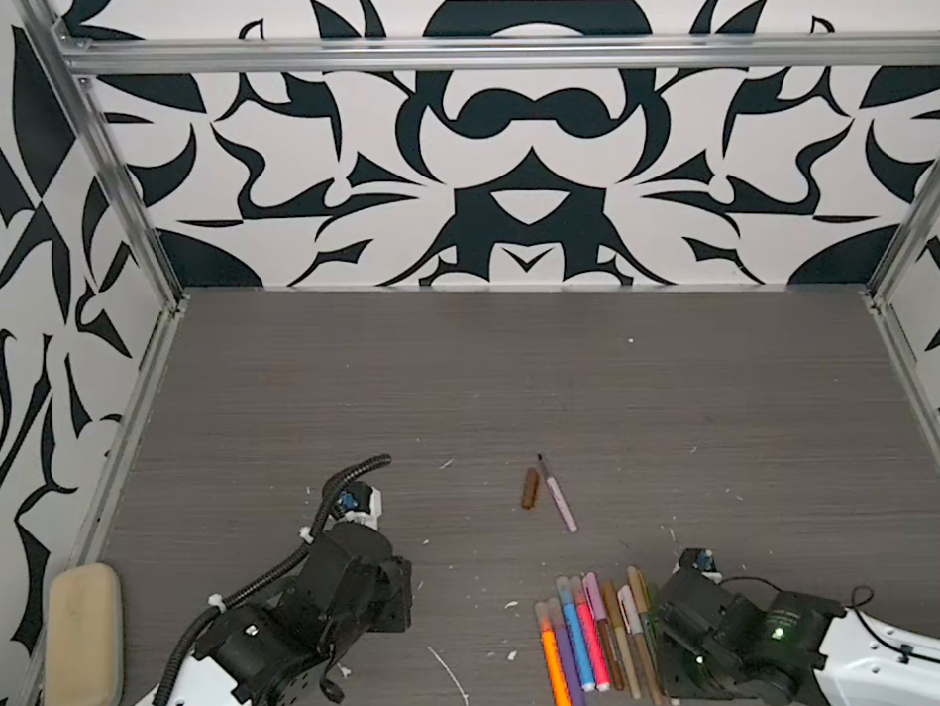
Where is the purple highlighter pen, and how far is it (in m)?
(571, 670), 0.840 m
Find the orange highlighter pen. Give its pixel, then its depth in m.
(555, 670), 0.841 m
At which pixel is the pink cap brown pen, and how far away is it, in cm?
(597, 606), 88.9 cm
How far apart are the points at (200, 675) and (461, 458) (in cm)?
52.1
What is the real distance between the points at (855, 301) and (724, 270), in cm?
22.1
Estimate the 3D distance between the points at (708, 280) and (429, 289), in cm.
47.2
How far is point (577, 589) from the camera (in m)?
0.90
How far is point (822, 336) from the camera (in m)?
1.20
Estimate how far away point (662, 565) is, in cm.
92.9
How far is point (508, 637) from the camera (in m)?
0.88
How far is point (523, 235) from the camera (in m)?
1.20
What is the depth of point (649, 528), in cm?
96.2
